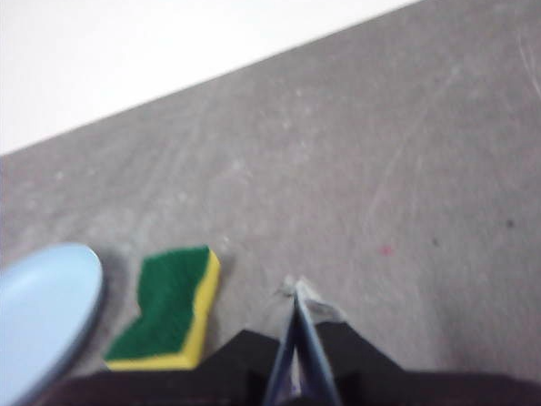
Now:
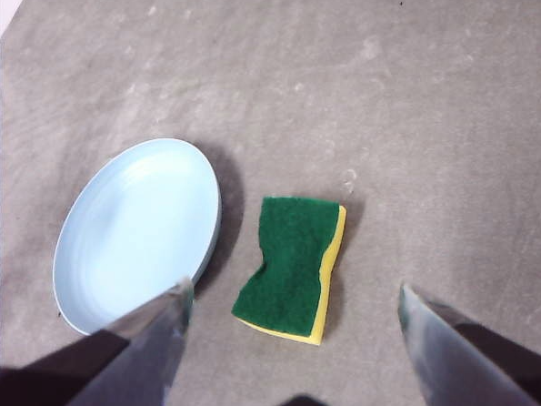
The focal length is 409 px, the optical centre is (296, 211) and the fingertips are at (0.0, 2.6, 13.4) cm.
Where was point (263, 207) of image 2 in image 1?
[143, 268]
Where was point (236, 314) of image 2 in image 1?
[107, 356]
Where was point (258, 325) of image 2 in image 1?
[129, 356]
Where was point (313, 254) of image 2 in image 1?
[186, 289]
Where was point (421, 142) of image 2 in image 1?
[277, 208]
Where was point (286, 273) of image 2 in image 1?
[160, 310]
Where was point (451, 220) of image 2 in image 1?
[302, 250]
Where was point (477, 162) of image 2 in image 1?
[317, 211]
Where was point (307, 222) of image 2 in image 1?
[182, 266]
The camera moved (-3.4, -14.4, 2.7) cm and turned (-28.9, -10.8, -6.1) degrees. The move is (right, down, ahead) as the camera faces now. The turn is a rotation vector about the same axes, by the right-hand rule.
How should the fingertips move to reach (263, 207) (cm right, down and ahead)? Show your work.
In image 1: (143, 268)
Lens distortion: small
Corrected for the turn = (143, 268) rotated by (28.9, 10.8, 6.1) degrees = (226, 43)
Shift in y = 43 - 207 = -164 px
Pixels from centre = 43 - 211 = -168 px
Depth = (focal length × move down - pixels from centre × move ahead) / shift = (409 × (-14.4) - (-168) × 2.7) / (-164) = (-5889.6 - (-453.6)) / (-164) = -5436 / (-164) = 33.1 cm
Right of the camera = (x - centre x) × depth / focal length = (263 - 296) × 33.1 / 409 = -2.7 cm
Down from the camera = (y - centre y) × depth / focal length = (207 - 211) × 33.1 / 409 = -0.3 cm
Offset = (right, down, depth) - fingertips = (-2.7, -0.3, 33.1) - (0.0, 2.6, 13.4) = (-2.7, -2.9, 19.7) cm
Would closing now pinch that exact spot? no
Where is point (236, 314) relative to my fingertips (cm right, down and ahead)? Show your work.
In image 1: (107, 356)
Lens distortion: small
Corrected for the turn = (107, 356) rotated by (28.9, 10.8, 6.1) degrees = (197, 126)
Shift in y = 126 - 314 = -188 px
Pixels from centre = 126 - 211 = -85 px
Depth = (focal length × move down - pixels from centre × move ahead) / shift = (409 × (-14.4) - (-85) × 2.7) / (-188) = (-5889.6 - (-229.5)) / (-188) = -5660.1 / (-188) = 30.1 cm
Right of the camera = (x - centre x) × depth / focal length = (236 - 296) × 30.1 / 409 = -4.4 cm
Down from the camera = (y - centre y) × depth / focal length = (314 - 211) × 30.1 / 409 = 7.6 cm
Offset = (right, down, depth) - fingertips = (-4.4, 7.6, 30.1) - (0.0, 2.6, 13.4) = (-4.4, 5.0, 16.7) cm
Would closing now pinch that exact spot? no
